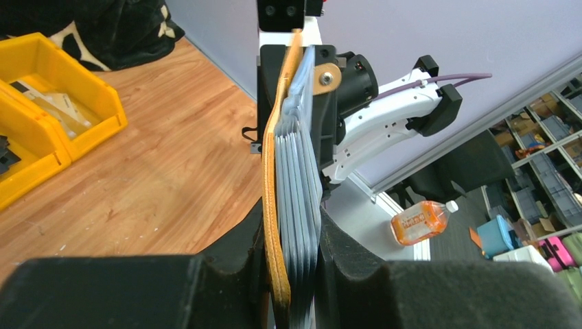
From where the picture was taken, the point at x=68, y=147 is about 43.0 cm away.
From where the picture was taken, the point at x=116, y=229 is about 45.5 cm away.
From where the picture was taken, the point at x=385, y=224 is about 95.0 cm away.
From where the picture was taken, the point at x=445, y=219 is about 85.6 cm away.
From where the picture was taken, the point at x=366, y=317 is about 3.0 cm away.
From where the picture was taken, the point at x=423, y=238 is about 88.9 cm away.
